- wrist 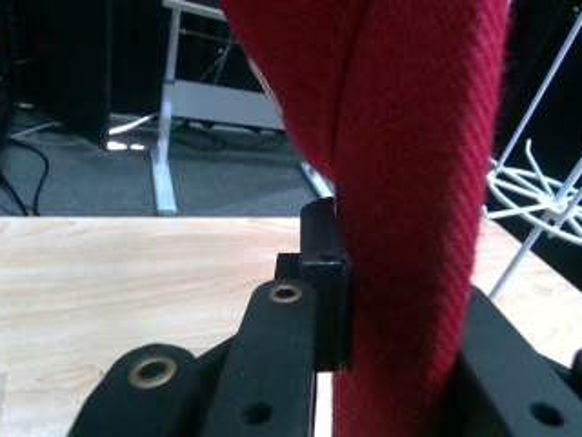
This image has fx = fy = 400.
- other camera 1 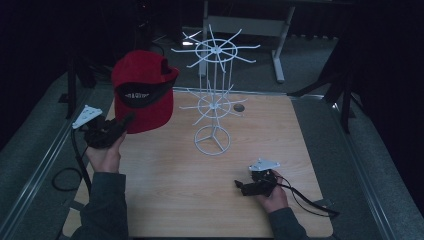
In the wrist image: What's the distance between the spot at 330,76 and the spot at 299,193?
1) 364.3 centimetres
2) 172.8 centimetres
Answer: 2) 172.8 centimetres
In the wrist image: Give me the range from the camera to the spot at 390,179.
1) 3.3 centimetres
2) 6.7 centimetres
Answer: 2) 6.7 centimetres
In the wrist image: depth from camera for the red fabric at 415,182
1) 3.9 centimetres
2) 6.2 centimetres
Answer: 2) 6.2 centimetres
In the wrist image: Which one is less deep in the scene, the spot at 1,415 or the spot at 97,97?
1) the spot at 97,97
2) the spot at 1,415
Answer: 2) the spot at 1,415
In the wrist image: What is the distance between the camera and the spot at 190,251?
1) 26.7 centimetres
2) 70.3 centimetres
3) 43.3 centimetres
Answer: 3) 43.3 centimetres
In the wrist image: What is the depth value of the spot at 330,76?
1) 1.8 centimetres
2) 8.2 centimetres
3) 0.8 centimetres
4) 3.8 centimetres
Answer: 2) 8.2 centimetres
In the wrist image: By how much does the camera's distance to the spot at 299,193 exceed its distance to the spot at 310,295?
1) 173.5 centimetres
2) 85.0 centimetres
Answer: 1) 173.5 centimetres
